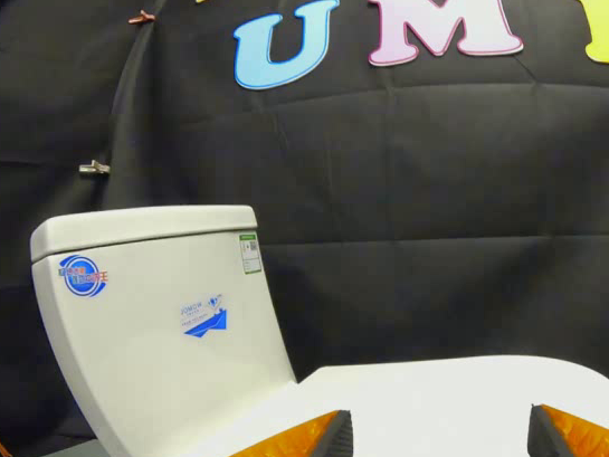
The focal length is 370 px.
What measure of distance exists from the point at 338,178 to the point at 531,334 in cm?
57.7

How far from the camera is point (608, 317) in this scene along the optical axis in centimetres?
54.8

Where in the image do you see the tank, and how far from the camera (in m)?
(162,338), 0.385 m

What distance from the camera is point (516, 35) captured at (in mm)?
624

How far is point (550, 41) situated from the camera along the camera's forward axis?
59.0 cm

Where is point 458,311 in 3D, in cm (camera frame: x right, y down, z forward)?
(31.6, 19.9, 69.5)

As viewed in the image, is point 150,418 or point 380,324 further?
point 380,324

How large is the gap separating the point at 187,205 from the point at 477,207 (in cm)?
75.2

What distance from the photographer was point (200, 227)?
1.598 ft

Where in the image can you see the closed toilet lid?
[441,438]

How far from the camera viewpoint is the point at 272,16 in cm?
90.6

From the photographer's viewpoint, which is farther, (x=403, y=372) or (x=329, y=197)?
(x=329, y=197)

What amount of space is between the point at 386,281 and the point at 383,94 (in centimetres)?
47.5

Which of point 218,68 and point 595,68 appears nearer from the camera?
point 595,68

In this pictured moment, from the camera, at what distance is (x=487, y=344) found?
2.192 feet

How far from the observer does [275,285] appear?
2.888ft

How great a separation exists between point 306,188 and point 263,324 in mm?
407

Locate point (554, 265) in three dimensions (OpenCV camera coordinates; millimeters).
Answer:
(495, 80, 605)

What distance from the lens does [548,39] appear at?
1.944ft
